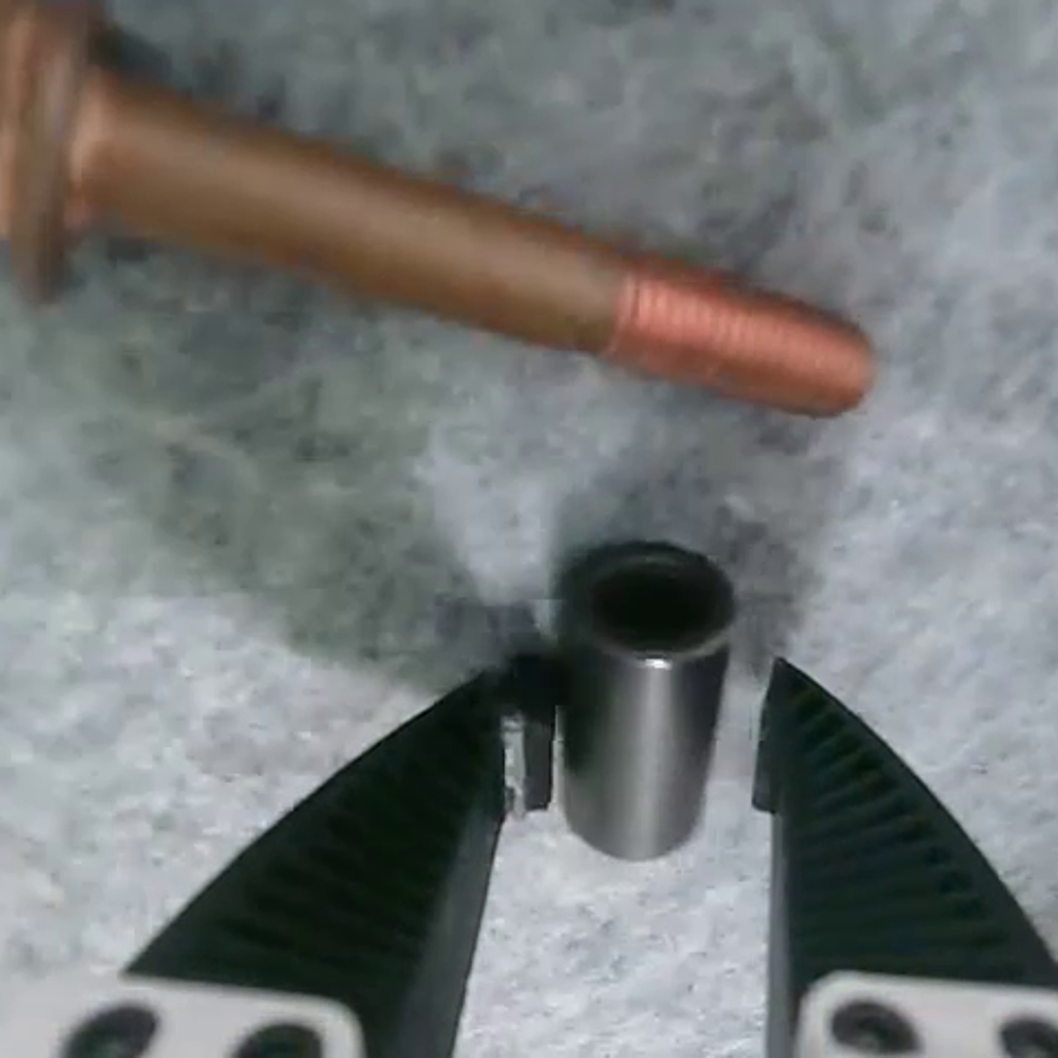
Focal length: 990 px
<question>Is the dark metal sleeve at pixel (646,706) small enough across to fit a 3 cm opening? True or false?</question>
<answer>true</answer>
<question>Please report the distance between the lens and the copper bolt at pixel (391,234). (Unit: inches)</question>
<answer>approx. 3.0 in</answer>
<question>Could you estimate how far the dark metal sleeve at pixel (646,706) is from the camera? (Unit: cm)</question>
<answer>approx. 9.8 cm</answer>
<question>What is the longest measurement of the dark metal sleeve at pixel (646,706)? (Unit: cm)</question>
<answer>approx. 3.6 cm</answer>
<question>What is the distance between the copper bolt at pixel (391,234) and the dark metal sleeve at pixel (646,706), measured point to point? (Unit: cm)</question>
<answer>approx. 5.0 cm</answer>
